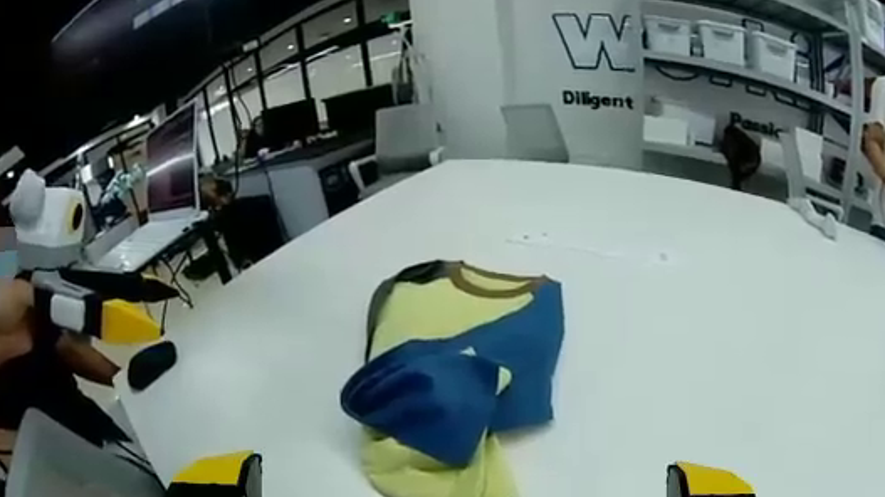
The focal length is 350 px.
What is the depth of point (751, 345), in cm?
30.5
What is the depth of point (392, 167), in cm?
224.8
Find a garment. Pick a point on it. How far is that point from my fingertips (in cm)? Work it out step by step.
Where the fingertips would meet: at (484, 447), depth ≈ 12.8 cm
Garment: at (462, 336), depth ≈ 35.6 cm
Forward = object depth − fingertip depth = 35.6 − 12.8 = 22.8 cm
Right of the fingertips ≈ -0.3 cm
Down from the fingertips ≈ -2.1 cm
Total distance = √(forward² + right² + down²) = √(22.8² + (-0.3)² + (-2.1)²) = 22.9 cm
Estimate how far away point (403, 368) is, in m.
0.266
